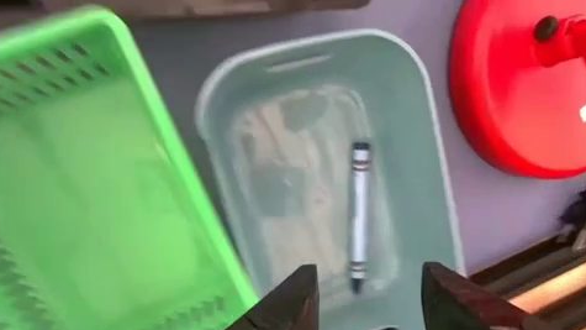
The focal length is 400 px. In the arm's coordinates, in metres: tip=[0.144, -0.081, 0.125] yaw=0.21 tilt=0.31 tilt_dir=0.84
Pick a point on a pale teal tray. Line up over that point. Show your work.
Pale teal tray: pixel (417, 184)
Where the gripper would land: (291, 212)
Offset right in the picture ≈ 0.062 m
Offset up in the picture ≈ 0.017 m
Picture right, in the arm's axes = (cos(yaw), sin(yaw)) = (cos(0.21), sin(0.21)) = (0.978, 0.208)
Picture up, in the arm's axes = (-sin(yaw), cos(yaw)) = (-0.208, 0.978)
Move = offset right × picture right + offset up × picture up = 0.062 × (0.978, 0.208) + 0.017 × (-0.208, 0.978) = (0.057, 0.030) m
Target = tip + move = (0.144, -0.081) + (0.057, 0.030) = (0.201, -0.051) m
Distance to move = √(0.057² + 0.030²) = 0.064 m
Lined up already (within 0.02 m)? 0.064 ≥ 0.02, so no
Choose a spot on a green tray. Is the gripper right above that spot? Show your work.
Green tray: pixel (48, 184)
Where the gripper would land: (291, 212)
Offset right in the picture ≈ -0.123 m
Offset up in the picture ≈ 0.019 m
Picture right, in the arm's axes = (cos(yaw), sin(yaw)) = (cos(0.21), sin(0.21)) = (0.978, 0.208)
Picture up, in the arm's axes = (-sin(yaw), cos(yaw)) = (-0.208, 0.978)
Move = offset right × picture right + offset up × picture up = -0.123 × (0.978, 0.208) + 0.019 × (-0.208, 0.978) = (-0.124, -0.007) m
Target = tip + move = (0.144, -0.081) + (-0.124, -0.007) = (0.020, -0.088) m
Distance to move = √((-0.124)² + (-0.007)²) = 0.124 m
Lined up (within 0.02 m)? 0.124 ≥ 0.02, so no
